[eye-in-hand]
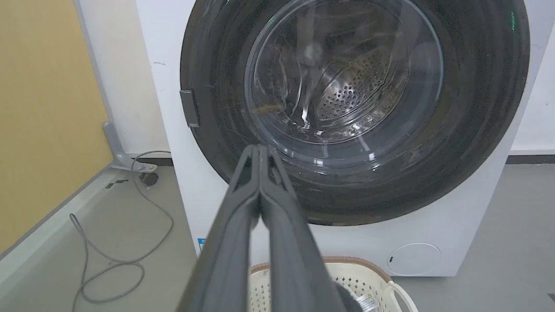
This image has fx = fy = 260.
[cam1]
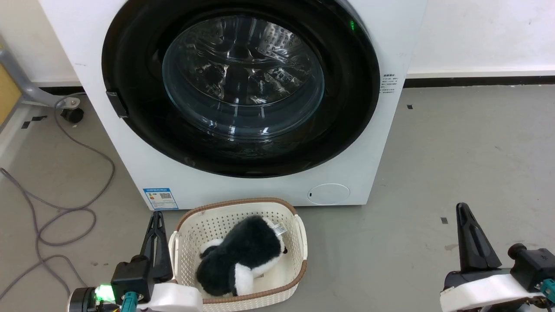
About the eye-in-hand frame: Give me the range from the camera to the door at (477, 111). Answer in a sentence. The camera is 37.6cm from the door at (477, 111).
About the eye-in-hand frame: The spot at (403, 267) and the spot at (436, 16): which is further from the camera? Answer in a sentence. That's the spot at (403, 267).
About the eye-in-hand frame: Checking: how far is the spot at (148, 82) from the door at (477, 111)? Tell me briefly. 102.2cm
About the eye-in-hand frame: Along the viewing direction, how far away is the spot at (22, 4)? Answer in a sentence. That's 63.0cm.
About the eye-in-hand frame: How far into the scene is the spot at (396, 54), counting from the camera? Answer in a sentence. I'd say 39.8cm.
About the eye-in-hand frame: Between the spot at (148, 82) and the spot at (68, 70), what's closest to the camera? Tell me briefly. The spot at (68, 70).
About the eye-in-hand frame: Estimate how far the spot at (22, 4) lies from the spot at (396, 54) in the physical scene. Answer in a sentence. That's roughly 98.2cm.
